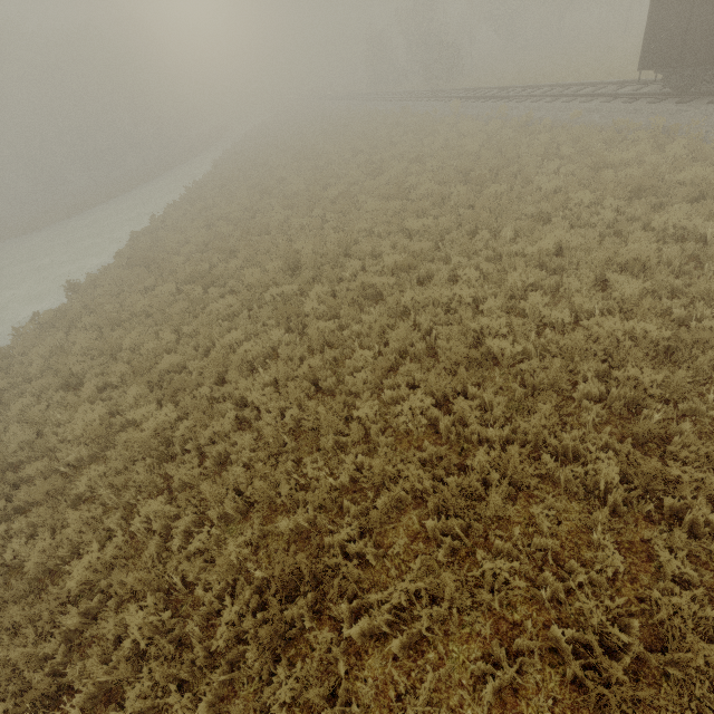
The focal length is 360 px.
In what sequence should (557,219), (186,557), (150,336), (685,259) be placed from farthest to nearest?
(150,336), (557,219), (685,259), (186,557)

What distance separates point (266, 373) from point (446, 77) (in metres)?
33.5

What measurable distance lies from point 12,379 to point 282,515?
1062 cm

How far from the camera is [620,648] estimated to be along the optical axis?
3.54 metres

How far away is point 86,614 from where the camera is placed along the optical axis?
5.14m

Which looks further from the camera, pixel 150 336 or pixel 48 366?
pixel 48 366

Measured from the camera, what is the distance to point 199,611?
15.1 ft

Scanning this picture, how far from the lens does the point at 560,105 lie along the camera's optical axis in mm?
15742

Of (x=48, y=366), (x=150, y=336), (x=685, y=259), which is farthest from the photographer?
(x=48, y=366)

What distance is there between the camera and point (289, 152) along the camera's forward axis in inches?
1057

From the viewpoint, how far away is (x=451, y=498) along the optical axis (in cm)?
472

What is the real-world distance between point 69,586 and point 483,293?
8783mm

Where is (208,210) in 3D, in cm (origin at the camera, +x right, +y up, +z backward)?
(-838, 825, -2008)

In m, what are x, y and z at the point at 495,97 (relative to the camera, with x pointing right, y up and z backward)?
(7.74, 14.45, -19.89)

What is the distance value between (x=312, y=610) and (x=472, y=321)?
5165 millimetres

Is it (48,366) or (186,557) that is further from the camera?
(48,366)

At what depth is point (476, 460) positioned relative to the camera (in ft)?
16.0

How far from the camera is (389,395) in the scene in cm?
652

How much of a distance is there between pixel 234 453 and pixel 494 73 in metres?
34.0

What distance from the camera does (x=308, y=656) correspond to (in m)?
4.17

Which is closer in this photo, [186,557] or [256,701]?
[256,701]

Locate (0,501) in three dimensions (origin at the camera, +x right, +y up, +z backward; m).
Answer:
(-6.83, -2.77, -6.84)
